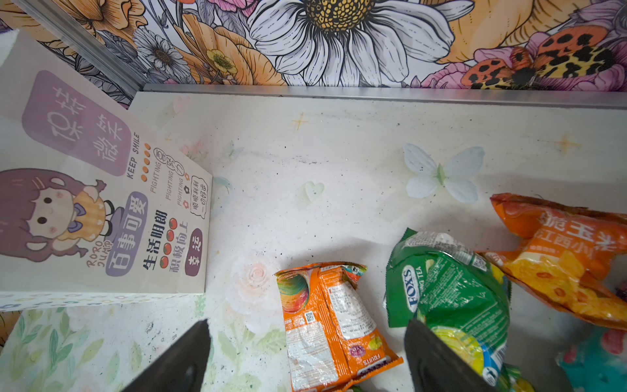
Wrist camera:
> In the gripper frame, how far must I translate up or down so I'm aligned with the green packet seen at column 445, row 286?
7.8 cm down
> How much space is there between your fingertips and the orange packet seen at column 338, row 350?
19.9 cm
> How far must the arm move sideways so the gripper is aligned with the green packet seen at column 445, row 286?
14.1 cm right
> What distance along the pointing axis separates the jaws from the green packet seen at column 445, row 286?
10.1 cm
